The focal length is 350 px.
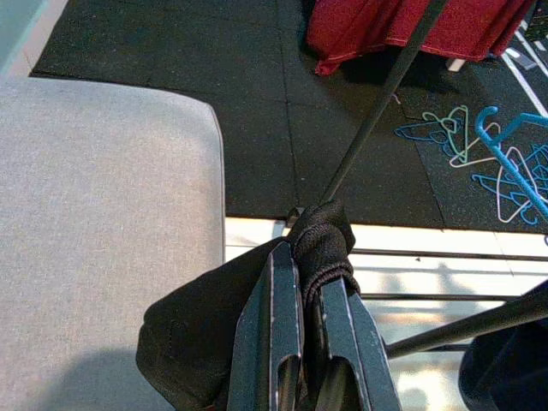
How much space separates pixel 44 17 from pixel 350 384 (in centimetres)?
134.2

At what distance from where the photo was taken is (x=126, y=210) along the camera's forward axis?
1.457 ft

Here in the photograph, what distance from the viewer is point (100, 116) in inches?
20.50

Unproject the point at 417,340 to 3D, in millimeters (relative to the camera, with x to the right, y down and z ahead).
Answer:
(162, 160, 402)

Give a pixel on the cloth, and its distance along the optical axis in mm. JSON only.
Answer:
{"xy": [320, 239], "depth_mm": 91}

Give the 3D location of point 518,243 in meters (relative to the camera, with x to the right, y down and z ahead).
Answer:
(0.754, 0.128, 1.086)

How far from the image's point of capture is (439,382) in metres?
0.77

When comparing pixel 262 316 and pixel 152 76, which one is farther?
pixel 152 76

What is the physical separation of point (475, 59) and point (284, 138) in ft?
2.43

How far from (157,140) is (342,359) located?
1.668ft

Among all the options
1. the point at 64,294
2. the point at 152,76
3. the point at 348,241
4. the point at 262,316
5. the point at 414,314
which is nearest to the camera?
the point at 262,316

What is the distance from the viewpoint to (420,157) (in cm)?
119.0

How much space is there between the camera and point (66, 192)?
43.8cm

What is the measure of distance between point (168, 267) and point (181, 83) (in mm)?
853

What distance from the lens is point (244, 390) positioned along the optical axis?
63mm

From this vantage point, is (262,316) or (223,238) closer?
(262,316)

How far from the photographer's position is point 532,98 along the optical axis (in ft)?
5.03

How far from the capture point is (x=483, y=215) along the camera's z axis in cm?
111.1
